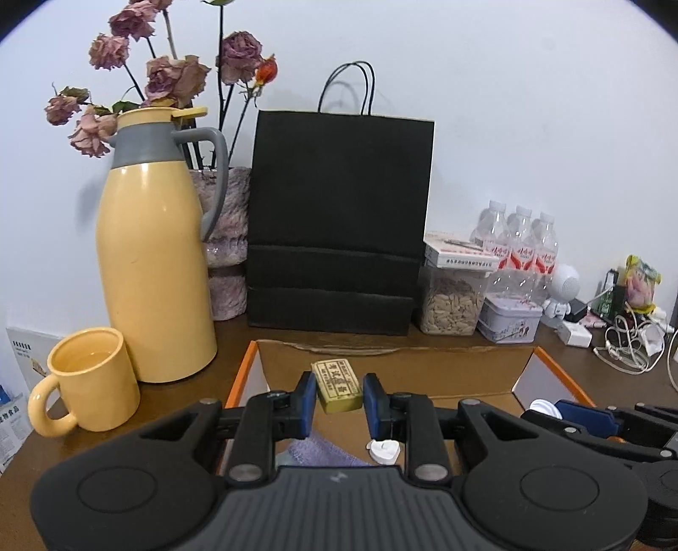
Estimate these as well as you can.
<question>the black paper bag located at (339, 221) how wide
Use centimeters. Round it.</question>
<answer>Probably around 25 cm.</answer>
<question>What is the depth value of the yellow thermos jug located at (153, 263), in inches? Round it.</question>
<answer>Close to 11 in.</answer>
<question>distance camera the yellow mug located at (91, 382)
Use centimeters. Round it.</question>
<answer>22 cm.</answer>
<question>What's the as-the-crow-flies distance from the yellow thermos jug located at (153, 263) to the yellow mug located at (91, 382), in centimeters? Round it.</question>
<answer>14 cm</answer>
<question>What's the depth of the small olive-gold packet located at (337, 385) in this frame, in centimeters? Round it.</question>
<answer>It's 15 cm away.</answer>
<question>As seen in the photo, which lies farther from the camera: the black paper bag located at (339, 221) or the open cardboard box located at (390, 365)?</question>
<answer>The black paper bag is further away.</answer>
